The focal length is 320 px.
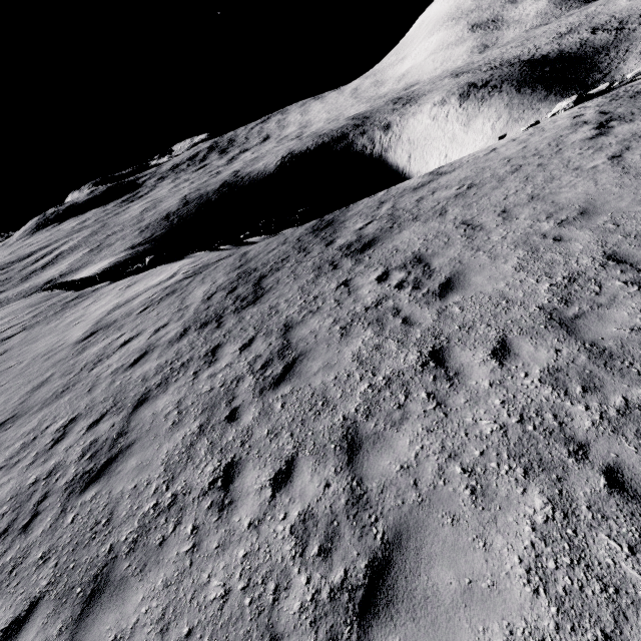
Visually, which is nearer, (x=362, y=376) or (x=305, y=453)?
(x=305, y=453)

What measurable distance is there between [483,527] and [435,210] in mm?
10177

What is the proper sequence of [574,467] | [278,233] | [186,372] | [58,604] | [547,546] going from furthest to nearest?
[278,233] → [186,372] → [58,604] → [574,467] → [547,546]

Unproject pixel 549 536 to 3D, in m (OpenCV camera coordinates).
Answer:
(2.35, 2.22, 3.29)

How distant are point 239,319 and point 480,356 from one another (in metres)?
6.74

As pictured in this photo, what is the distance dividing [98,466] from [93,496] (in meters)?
0.78

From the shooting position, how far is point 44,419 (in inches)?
354

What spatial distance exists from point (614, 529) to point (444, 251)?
687cm

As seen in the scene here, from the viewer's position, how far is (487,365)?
529cm

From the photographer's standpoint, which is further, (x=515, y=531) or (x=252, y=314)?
(x=252, y=314)

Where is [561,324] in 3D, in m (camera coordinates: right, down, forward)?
(4.09, 0.06, 5.44)

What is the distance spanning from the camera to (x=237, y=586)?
3.93m

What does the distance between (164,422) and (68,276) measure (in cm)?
8396

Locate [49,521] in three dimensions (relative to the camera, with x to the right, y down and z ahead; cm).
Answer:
(-493, 365, 583)

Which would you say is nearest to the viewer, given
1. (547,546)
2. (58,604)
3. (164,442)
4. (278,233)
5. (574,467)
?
(547,546)

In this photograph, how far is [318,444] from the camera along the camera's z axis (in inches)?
204

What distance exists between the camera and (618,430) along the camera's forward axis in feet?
12.7

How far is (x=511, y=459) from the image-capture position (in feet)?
13.2

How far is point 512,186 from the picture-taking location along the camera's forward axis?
10711mm

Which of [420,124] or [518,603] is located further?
[420,124]

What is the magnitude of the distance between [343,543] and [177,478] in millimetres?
3259

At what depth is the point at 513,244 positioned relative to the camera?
788 centimetres

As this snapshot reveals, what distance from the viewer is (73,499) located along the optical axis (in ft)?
19.9
